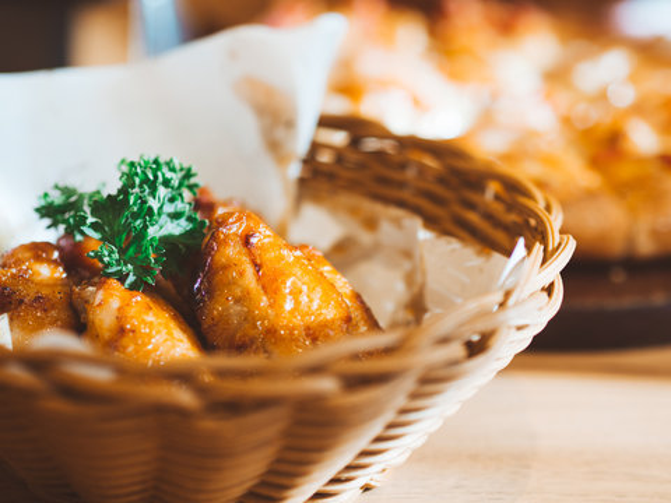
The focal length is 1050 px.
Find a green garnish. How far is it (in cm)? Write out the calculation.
Pixel: (133, 220)
Endpoints: (39, 215), (203, 220)
Span in pixels = sqrt((203 - 39)^2 + (220 - 215)^2) = 164 px
Real span: about 5.8 cm
Depth = focal length * real span / span in pixels = 1050 * 5.8 / 164 = 37.1 cm
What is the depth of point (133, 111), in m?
0.500
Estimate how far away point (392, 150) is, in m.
0.487
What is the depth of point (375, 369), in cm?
28.7
